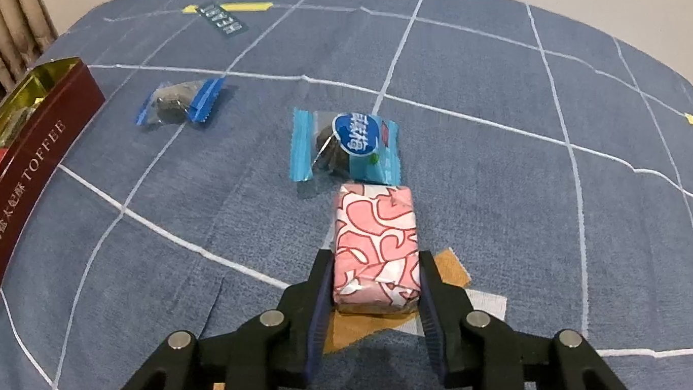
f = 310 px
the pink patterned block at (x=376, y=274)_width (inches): 1.2
